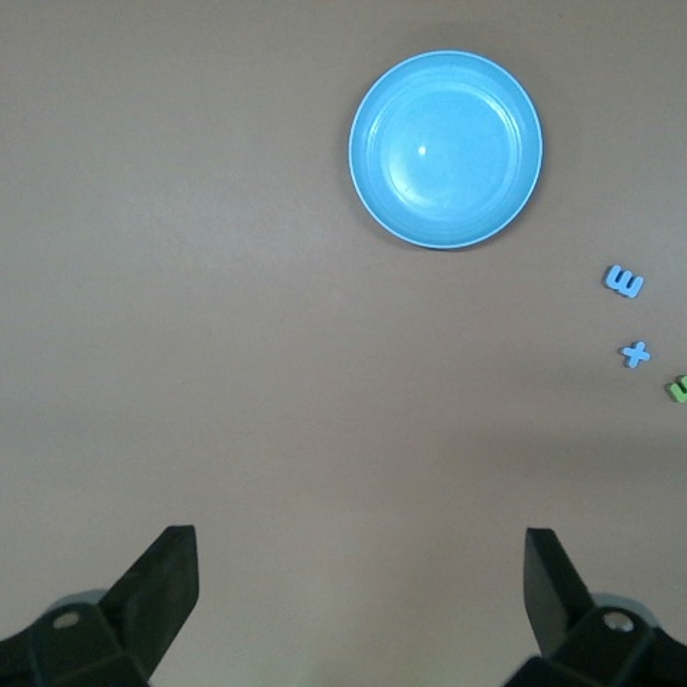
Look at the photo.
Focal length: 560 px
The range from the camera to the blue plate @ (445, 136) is 59.0 centimetres.
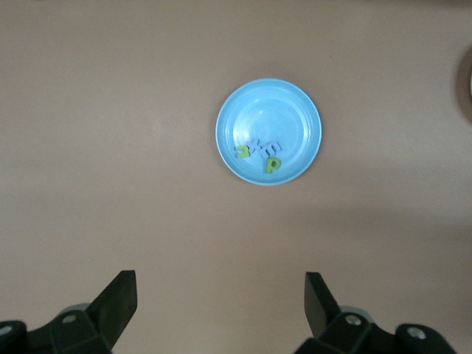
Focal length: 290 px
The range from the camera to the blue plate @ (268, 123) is 56.0 centimetres.
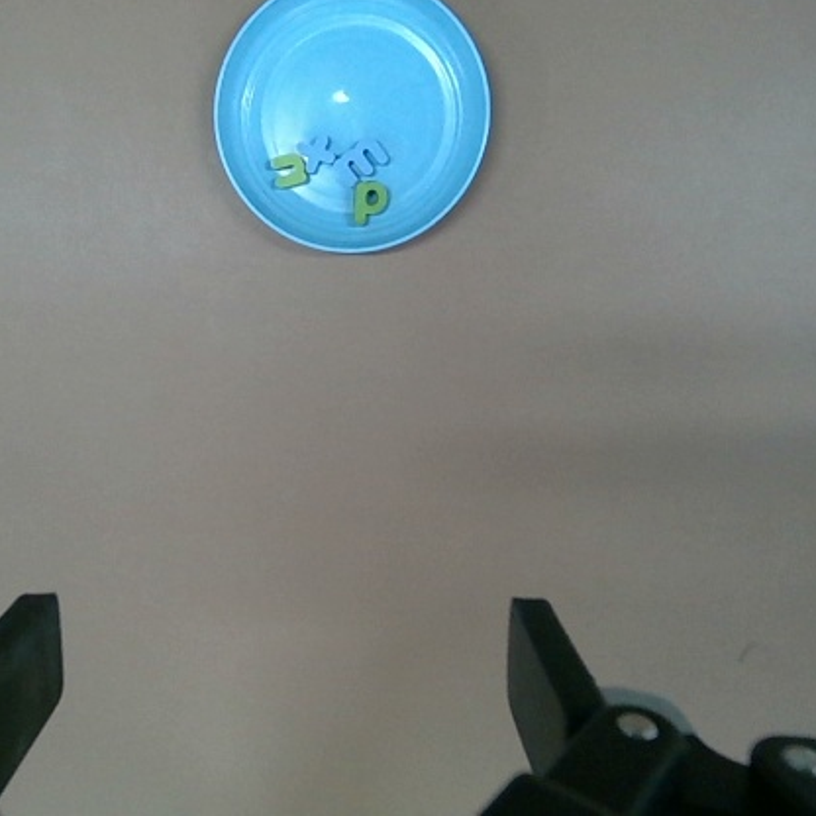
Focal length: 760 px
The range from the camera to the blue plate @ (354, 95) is 56.6 centimetres.
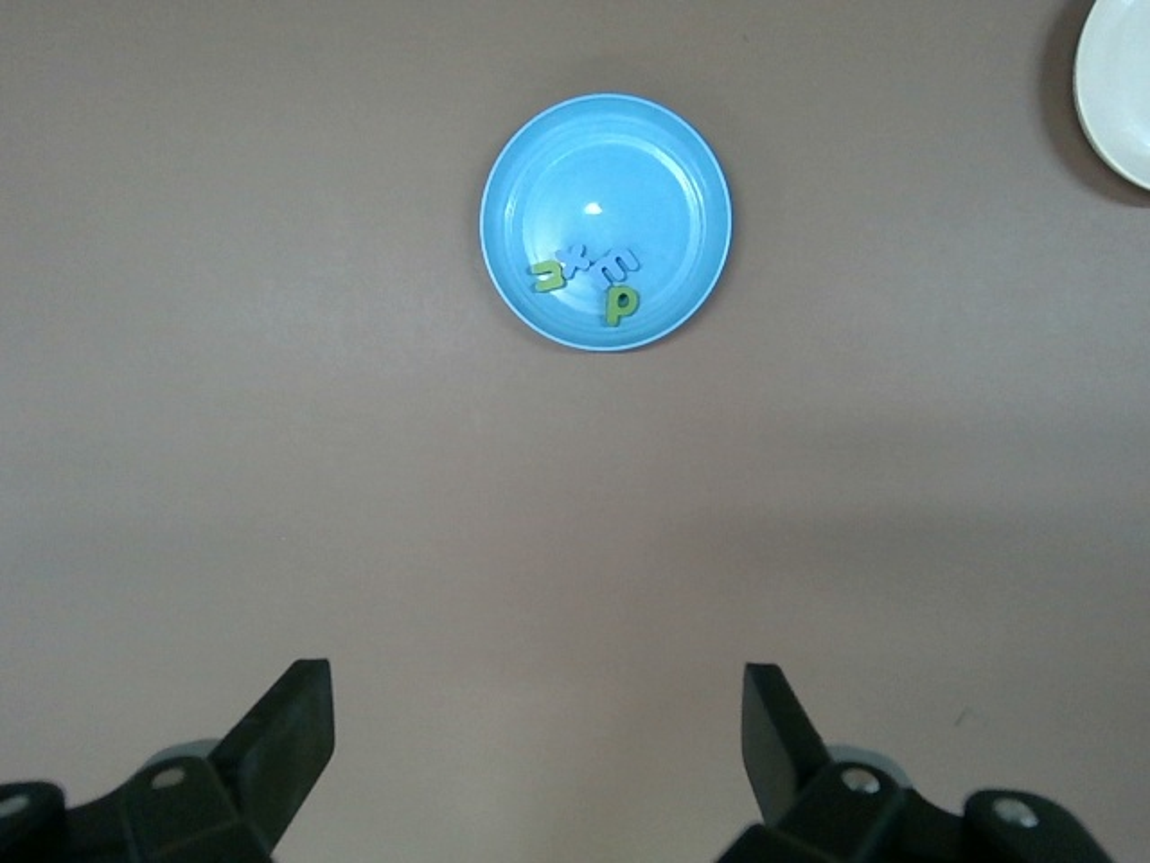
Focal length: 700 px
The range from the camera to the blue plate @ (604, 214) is 57.0 centimetres.
